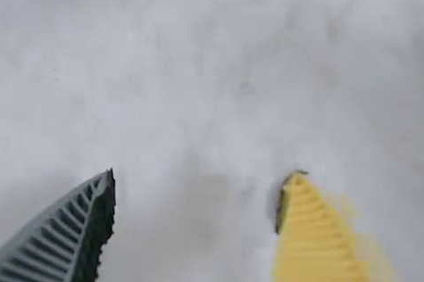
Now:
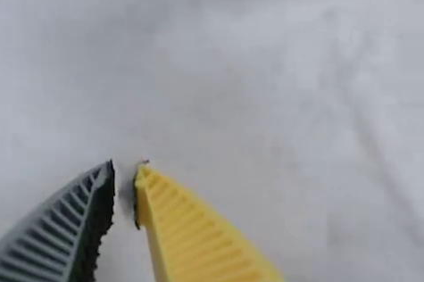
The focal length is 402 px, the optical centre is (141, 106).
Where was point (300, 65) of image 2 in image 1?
[225, 43]
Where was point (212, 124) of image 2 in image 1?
[138, 101]
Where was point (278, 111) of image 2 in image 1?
[203, 88]
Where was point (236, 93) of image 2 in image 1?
[163, 70]
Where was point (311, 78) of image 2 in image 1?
[235, 57]
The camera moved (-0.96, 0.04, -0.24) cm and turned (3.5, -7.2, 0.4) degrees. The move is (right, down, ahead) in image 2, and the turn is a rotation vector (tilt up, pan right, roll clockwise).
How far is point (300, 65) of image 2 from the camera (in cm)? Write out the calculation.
Same point in image 1: (225, 43)
Lens distortion: small
Without the rotation = (225, 43) rotated by (-3.5, 7.2, -0.4) degrees = (278, 65)
Shift in x = 278 − 300 = -22 px
Pixels from centre = 278 − 141 = 137 px
Depth = (focal length × move right − pixels from centre × move ahead) / shift = (402 × (-0.96) − 137 × (-0.24)) / (-22) = (-385.92 − (-32.88)) / (-22) = -353.04 / (-22) = 16.0 cm
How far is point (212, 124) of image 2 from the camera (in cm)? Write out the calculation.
Same point in image 1: (138, 101)
Lens distortion: small
Without the rotation = (138, 101) rotated by (-3.5, 7.2, -0.4) degrees = (189, 125)
Shift in x = 189 − 212 = -23 px
Pixels from centre = 189 − 141 = 48 px
Depth = (focal length × move right − pixels from centre × move ahead) / shift = (402 × (-0.96) − 48 × (-0.24)) / (-23) = (-385.92 − (-11.52)) / (-23) = -374.4 / (-23) = 16.3 cm
